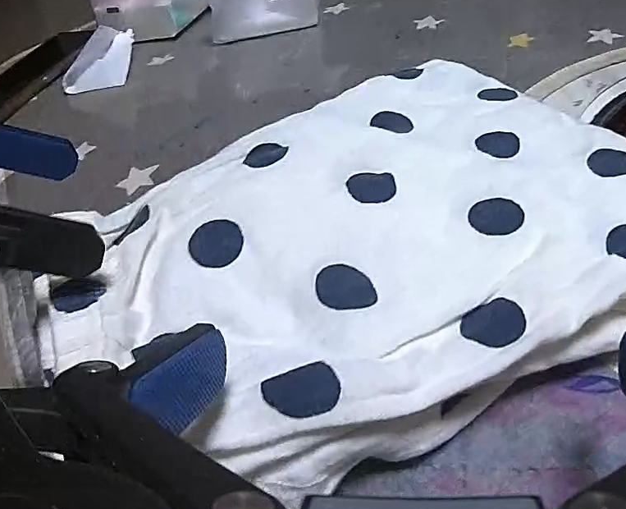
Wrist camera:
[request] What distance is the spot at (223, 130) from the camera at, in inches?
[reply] Its depth is about 13.8 inches.
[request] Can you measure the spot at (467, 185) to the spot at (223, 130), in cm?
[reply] Roughly 17.8 centimeters in a straight line.
